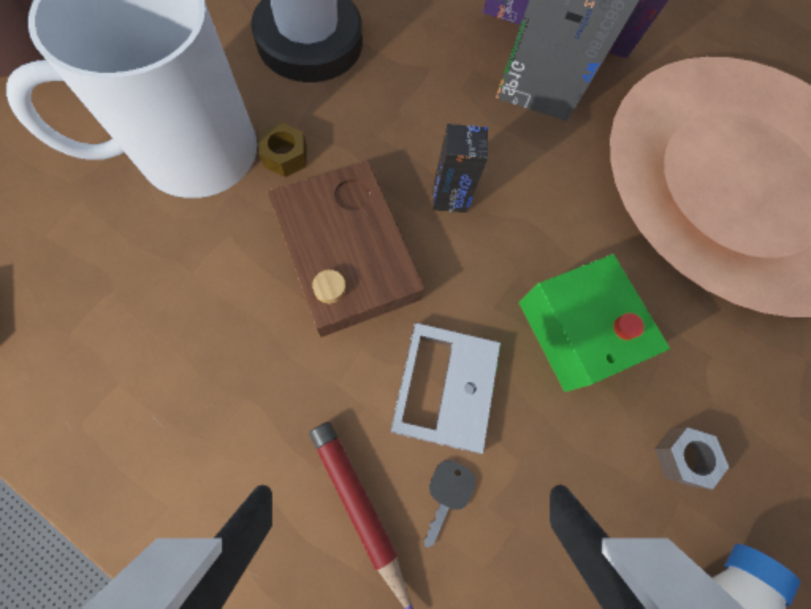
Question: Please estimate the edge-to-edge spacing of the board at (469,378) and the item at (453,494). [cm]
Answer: 0.8 cm

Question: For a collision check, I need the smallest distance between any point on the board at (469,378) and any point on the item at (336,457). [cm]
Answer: 2.9 cm

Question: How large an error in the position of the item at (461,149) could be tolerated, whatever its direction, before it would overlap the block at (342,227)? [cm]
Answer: 3.6 cm

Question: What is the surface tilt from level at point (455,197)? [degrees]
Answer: 90°

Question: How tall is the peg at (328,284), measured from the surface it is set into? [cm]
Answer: 0.7 cm

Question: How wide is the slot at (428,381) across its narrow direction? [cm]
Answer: 2.2 cm

